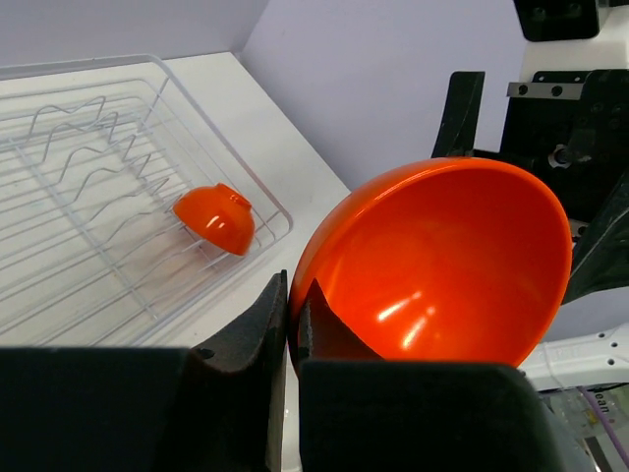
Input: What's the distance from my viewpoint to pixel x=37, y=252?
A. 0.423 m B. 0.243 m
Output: A.
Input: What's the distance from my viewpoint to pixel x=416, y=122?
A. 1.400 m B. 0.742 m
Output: B.
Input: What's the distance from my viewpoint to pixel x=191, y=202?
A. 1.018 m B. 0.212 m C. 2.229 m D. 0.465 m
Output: D.
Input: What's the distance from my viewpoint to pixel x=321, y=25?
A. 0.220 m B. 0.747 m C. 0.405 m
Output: B.
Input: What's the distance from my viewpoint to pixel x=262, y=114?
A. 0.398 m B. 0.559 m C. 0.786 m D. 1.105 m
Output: C.
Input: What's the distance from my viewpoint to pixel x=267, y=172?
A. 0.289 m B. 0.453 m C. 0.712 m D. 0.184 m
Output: C.
